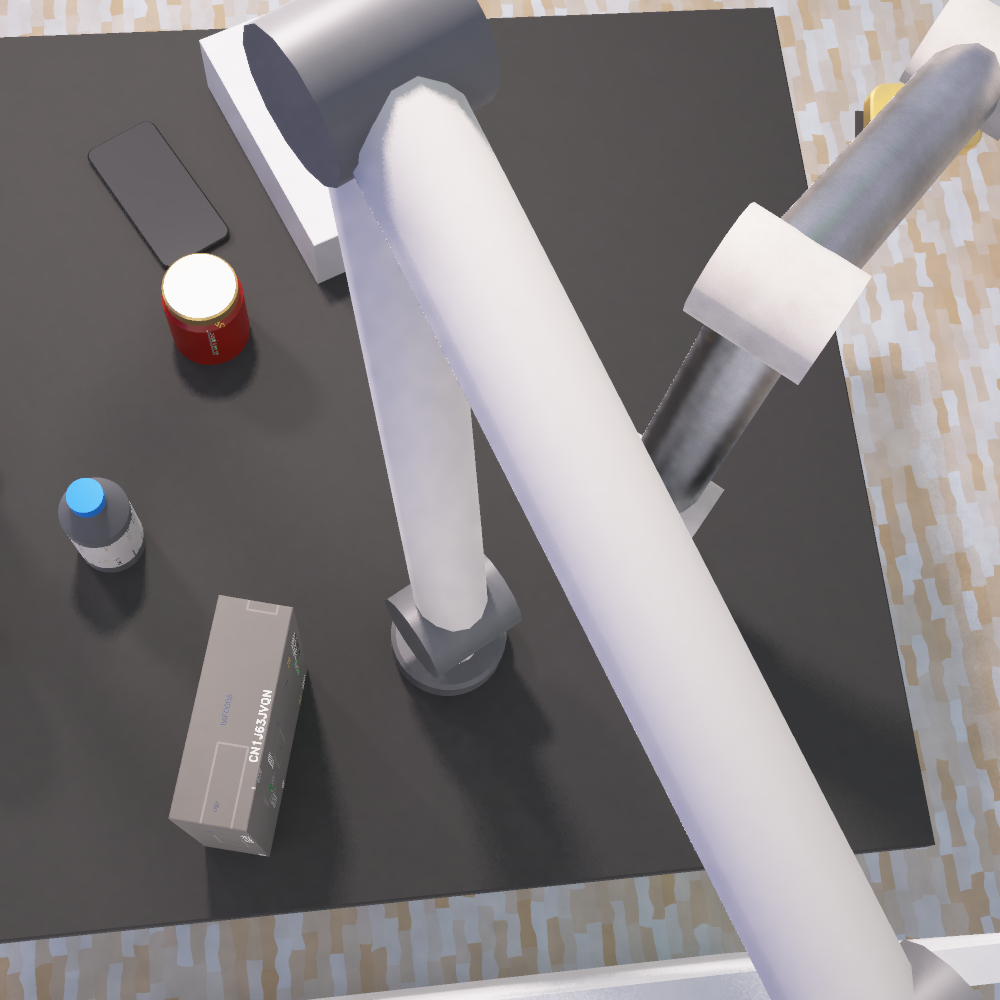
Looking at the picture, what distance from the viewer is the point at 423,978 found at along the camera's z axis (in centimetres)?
206.0

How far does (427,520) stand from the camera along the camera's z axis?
3.172 feet

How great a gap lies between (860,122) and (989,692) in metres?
1.254

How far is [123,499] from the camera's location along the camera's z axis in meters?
1.206

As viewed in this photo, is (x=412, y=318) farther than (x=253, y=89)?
No

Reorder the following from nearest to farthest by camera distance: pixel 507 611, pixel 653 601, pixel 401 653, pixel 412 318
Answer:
1. pixel 653 601
2. pixel 412 318
3. pixel 507 611
4. pixel 401 653

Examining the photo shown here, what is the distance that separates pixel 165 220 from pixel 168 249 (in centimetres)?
3.2

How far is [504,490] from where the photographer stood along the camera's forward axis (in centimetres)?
133.6

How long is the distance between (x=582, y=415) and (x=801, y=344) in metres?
0.344

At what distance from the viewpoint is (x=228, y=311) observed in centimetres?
127.2

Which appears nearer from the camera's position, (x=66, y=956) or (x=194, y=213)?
(x=194, y=213)

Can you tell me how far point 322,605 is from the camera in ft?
4.225

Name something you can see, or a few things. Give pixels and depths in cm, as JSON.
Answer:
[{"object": "bottle", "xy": [102, 524], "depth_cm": 118.8}, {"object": "box", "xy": [241, 727], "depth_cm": 103.0}]

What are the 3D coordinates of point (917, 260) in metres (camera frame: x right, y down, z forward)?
(0.726, -0.417, 2.497)

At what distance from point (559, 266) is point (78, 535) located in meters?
0.532

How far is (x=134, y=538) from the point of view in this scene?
49.09 inches

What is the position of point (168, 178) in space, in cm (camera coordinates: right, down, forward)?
(-32.4, -31.4, 140.2)

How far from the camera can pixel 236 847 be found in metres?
1.171
